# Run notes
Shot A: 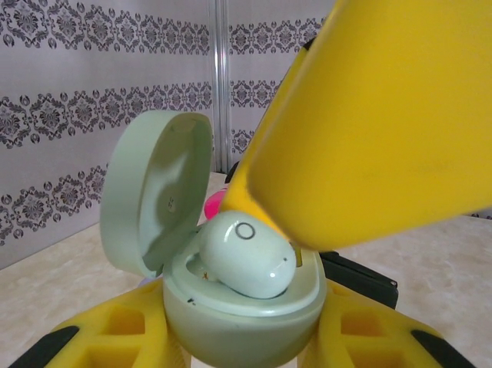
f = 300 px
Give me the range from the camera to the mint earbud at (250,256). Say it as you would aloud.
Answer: six centimetres
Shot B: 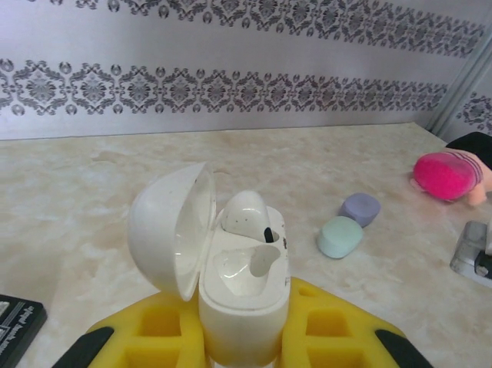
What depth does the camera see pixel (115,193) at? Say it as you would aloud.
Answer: thirty-six centimetres
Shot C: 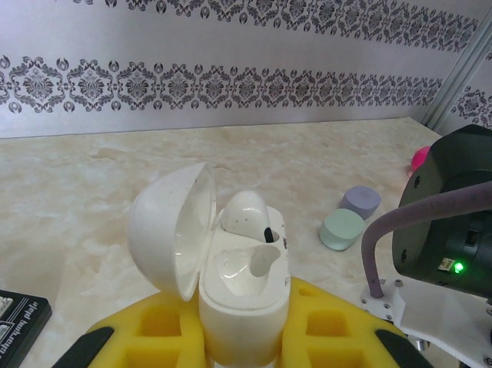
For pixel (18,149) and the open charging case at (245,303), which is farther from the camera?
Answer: pixel (18,149)
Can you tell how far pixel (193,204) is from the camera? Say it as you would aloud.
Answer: eight centimetres
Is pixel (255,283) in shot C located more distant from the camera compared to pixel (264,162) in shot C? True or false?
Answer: false
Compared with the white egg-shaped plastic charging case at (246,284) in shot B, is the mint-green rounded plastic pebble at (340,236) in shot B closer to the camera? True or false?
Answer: false
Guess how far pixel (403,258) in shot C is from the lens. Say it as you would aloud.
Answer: fifteen centimetres
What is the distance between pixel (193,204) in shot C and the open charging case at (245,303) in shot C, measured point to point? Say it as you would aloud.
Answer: three centimetres
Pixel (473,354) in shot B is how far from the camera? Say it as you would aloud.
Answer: twenty-nine centimetres
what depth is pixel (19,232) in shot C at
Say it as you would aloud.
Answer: twenty-nine centimetres
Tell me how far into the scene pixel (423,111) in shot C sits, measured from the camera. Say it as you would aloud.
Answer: eighty centimetres
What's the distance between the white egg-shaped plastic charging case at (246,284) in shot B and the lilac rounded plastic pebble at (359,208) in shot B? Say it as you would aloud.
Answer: thirty-six centimetres
